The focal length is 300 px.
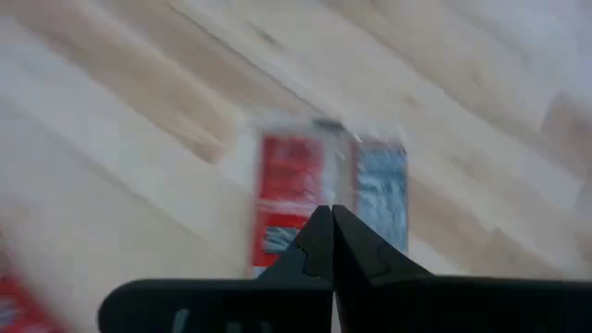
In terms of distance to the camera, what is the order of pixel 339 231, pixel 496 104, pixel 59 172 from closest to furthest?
pixel 339 231 < pixel 59 172 < pixel 496 104

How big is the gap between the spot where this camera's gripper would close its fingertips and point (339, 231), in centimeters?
2.6

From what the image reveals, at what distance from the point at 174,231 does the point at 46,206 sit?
79mm

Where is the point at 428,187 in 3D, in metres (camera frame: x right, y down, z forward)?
(0.092, 0.014, 0.212)

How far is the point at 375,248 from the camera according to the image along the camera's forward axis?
0.235 feet

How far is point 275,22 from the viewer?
22.4cm

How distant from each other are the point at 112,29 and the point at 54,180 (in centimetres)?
11.0

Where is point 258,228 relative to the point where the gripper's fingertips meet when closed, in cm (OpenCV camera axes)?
(-3.7, 2.1, 8.4)

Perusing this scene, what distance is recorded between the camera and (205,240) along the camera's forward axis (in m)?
0.190

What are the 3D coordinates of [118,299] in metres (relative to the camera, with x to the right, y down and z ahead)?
(-0.020, 0.015, 0.034)

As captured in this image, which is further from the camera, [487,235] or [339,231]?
[487,235]

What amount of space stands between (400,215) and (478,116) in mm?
102

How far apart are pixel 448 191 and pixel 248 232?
0.143m

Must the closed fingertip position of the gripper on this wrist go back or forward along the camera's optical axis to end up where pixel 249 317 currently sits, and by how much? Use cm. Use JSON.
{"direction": "back", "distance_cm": 7.5}

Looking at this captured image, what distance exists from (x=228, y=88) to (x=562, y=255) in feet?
0.870

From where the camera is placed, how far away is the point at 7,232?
0.178m

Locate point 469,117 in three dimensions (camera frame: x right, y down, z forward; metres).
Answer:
(0.129, -0.038, 0.227)

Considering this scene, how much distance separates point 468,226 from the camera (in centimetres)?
20.9

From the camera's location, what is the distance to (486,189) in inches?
8.51

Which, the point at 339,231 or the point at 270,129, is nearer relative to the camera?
the point at 339,231

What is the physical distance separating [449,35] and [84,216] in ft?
0.963

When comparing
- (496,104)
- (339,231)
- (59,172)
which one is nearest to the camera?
(339,231)

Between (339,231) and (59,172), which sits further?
(59,172)

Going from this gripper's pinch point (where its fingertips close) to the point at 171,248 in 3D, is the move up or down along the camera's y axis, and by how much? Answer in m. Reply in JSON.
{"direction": "down", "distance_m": 0.032}

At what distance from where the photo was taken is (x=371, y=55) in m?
0.228

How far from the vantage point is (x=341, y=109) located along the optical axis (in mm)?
217

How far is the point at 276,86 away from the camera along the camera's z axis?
0.215 m
